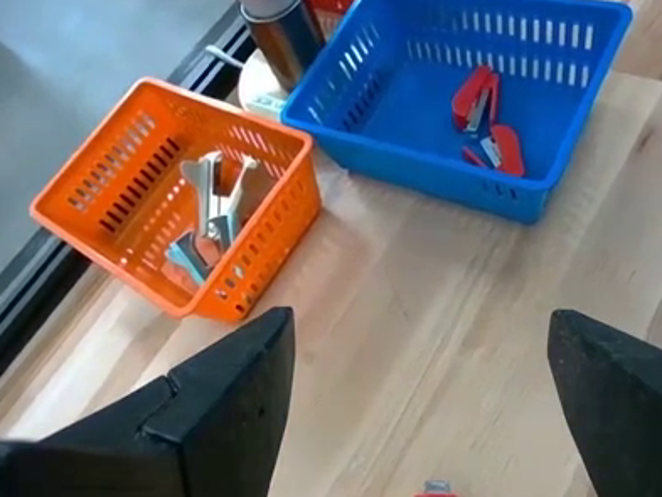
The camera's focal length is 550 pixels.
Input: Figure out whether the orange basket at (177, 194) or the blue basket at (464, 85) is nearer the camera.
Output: The blue basket.
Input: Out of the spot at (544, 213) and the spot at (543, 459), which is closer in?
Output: The spot at (543, 459).
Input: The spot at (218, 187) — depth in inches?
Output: 13.8 inches.
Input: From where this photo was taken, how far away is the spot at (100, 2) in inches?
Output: 95.5 inches.
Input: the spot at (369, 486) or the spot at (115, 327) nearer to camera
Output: The spot at (369, 486).
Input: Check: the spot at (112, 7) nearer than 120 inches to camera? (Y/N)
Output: Y.
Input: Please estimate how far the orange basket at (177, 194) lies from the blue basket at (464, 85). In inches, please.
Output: 7.9 inches.
